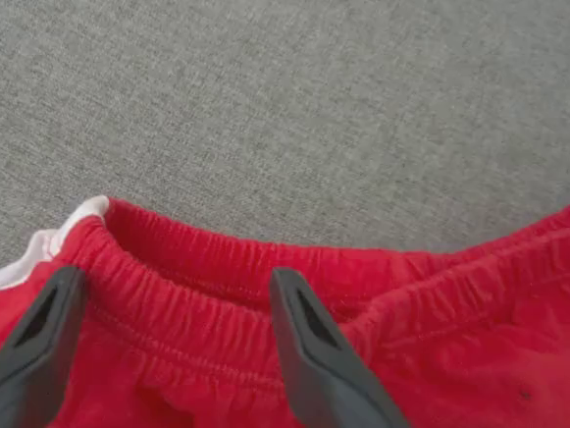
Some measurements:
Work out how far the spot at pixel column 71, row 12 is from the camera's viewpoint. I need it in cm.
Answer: Around 17.1cm.
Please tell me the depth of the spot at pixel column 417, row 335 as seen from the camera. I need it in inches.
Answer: The camera is 5.7in from the spot at pixel column 417, row 335.
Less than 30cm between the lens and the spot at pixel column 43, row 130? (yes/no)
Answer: Yes.
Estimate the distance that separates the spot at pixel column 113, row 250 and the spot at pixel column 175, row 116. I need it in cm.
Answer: approx 6.7cm
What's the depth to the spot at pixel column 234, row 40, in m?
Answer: About 0.186m.
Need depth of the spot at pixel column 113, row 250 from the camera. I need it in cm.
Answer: Roughly 11.6cm from the viewpoint.
